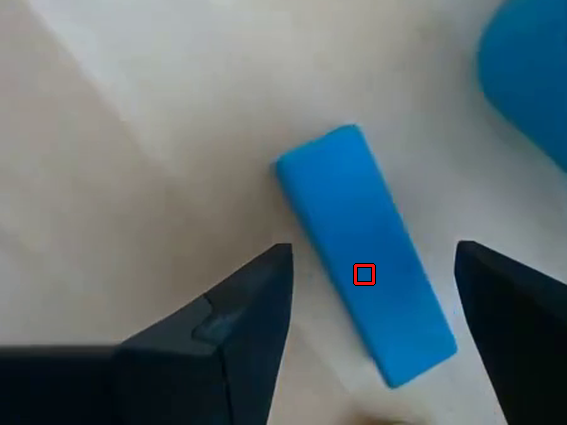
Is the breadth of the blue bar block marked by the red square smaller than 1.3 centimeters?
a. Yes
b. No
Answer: b
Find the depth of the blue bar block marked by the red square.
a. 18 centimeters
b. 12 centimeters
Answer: b
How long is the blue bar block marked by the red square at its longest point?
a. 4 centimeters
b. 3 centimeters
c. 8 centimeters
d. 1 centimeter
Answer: c
